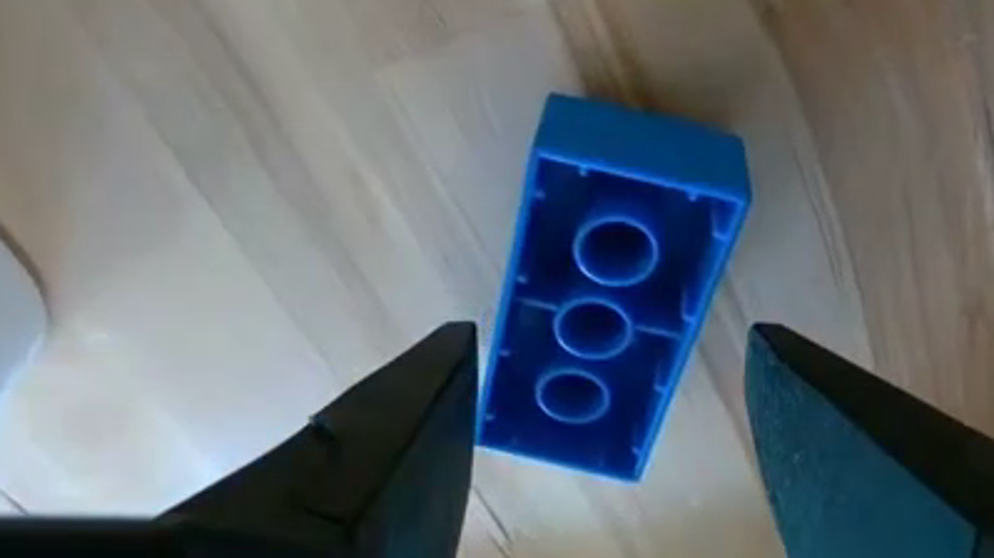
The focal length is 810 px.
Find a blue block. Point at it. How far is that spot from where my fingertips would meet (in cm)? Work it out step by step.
Where the fingertips would meet: pixel (626, 365), depth ≈ 11.0 cm
Blue block: pixel (606, 287), depth ≈ 12.9 cm
Forward = object depth - fingertip depth = 12.9 - 11.0 = 1.9 cm
Right of the fingertips ≈ -0.1 cm
Down from the fingertips ≈ -0.9 cm
Total distance = √(forward² + right² + down²) = √(1.9² + (-0.1)² + (-0.9)²) = 2.1 cm
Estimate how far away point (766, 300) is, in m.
0.15
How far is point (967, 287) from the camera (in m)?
0.14
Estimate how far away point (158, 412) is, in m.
0.19
